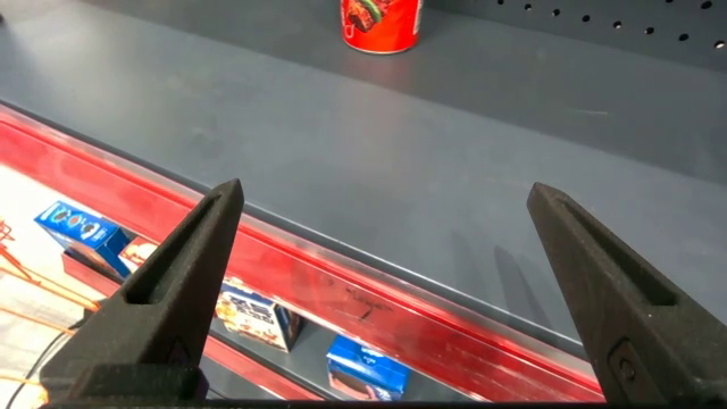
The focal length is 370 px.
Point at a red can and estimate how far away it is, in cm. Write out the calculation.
Position in the image: (379, 22)
Opposite edges: (342, 26), (418, 26)
Apparent size = 418 - 342 = 76 px
Physical size ~ 6.1 cm
Distance from the camera = focal length * physical size / apparent size = 370 * 6.1 / 76 = 29.7 cm
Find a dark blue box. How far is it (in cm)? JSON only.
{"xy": [367, 375], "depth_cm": 40.4}
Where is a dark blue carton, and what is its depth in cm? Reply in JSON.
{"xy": [86, 234], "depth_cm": 56.6}
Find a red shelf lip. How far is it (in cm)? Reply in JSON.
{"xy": [458, 347], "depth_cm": 16.4}
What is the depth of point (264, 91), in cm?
25.6
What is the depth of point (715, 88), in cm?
28.6
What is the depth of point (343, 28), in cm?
30.1
